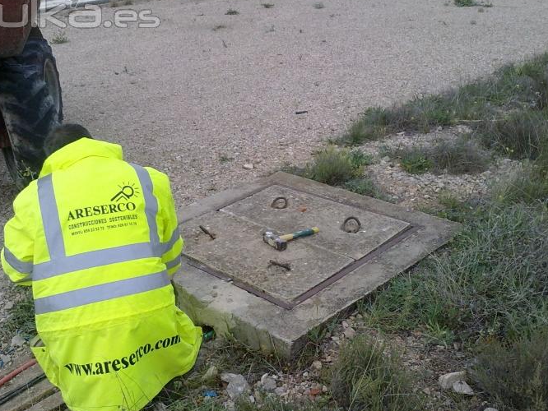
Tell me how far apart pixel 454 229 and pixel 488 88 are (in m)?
3.01

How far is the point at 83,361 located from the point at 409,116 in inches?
163

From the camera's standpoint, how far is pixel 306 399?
282 centimetres

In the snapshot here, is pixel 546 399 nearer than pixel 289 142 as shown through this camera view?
Yes

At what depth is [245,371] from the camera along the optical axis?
308 cm

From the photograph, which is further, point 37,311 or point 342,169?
point 342,169

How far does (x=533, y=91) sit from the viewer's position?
6.35 meters

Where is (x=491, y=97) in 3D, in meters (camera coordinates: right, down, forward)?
(2.05, -1.02, 6.34)

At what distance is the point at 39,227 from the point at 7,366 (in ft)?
3.69

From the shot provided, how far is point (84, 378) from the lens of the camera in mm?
2569

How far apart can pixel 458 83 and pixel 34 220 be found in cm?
543

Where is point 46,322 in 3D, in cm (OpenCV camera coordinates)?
(-88, 45, 253)

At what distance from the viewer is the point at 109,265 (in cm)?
252

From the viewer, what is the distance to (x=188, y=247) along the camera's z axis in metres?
3.88

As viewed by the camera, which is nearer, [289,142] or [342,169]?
[342,169]

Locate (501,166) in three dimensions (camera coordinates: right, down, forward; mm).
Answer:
(1688, -290, 4982)

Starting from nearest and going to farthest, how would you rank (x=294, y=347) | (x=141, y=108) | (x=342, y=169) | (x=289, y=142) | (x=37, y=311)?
(x=37, y=311) < (x=294, y=347) < (x=342, y=169) < (x=289, y=142) < (x=141, y=108)

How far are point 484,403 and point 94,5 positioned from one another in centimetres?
1100

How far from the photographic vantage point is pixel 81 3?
12.1 m

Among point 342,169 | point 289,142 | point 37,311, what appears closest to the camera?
point 37,311

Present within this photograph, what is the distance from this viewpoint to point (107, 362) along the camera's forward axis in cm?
253

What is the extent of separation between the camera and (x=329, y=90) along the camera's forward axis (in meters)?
7.05

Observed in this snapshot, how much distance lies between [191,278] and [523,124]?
3.10 meters
